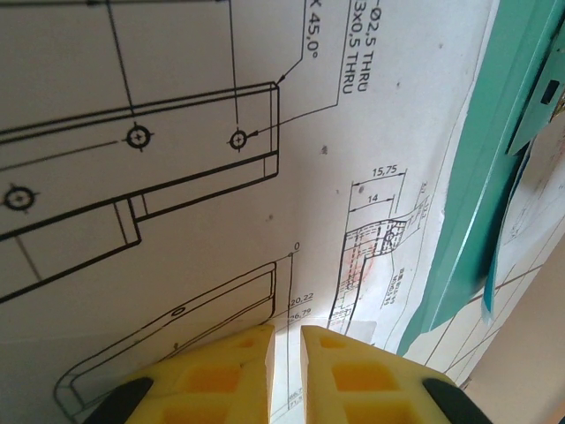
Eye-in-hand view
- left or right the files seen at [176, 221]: left
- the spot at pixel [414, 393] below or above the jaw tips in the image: below
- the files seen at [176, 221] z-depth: 59 mm
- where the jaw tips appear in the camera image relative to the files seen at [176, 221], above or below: below
